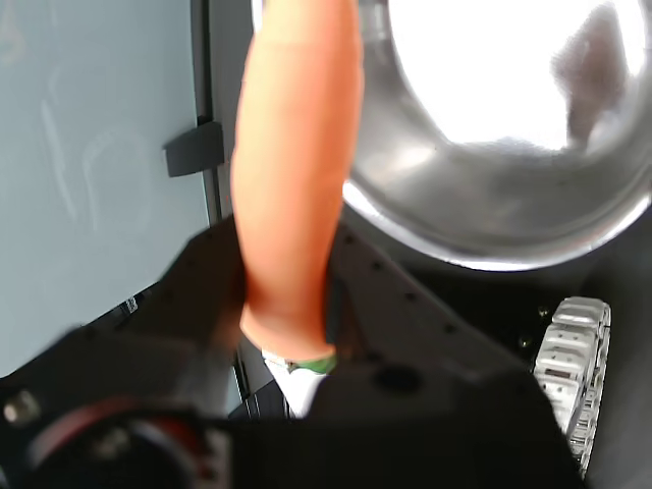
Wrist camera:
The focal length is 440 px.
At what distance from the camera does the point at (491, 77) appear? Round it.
About 23 centimetres.
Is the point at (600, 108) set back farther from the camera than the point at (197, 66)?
No.
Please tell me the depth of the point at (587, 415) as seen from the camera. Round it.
About 28 centimetres.
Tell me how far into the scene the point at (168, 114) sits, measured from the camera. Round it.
About 43 centimetres.
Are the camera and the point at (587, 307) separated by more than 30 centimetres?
No.
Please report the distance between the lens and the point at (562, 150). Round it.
About 22 centimetres.
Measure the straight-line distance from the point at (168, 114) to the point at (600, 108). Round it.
About 40 centimetres.
